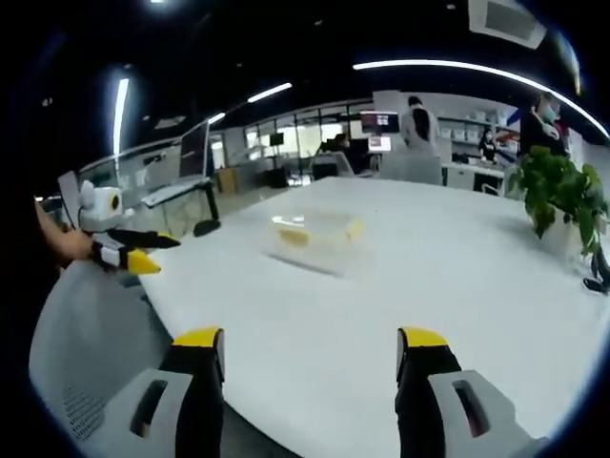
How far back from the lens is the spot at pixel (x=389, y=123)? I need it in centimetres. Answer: around 272.4 cm
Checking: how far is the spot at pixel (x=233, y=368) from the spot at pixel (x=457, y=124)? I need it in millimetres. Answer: around 5689 mm
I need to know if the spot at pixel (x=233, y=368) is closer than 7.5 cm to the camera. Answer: no
